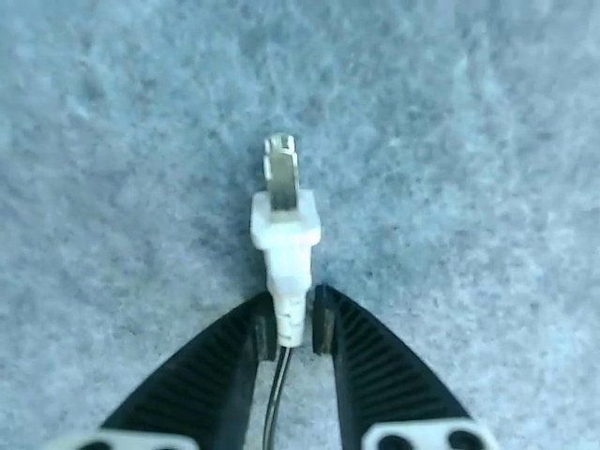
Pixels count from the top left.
Work out how far the spot at (48, 159) is from the camera's viewpoint.
Answer:
0.122 metres
Distance, the white two-prong plug at (283, 226) to the spot at (48, 159)?
Answer:
0.075 metres
between the spot at (21, 246) and the white two-prong plug at (283, 226) which is further from camera
Answer:
The spot at (21, 246)
The spot at (531, 271) closer than 0.066 metres to the lens? True or false?
Answer:
False
Estimate depth: the spot at (238, 202).
Answer:
0.125 metres
Work out how far the spot at (337, 341) is from the camera's viewpoint.
Answer:
0.106 metres
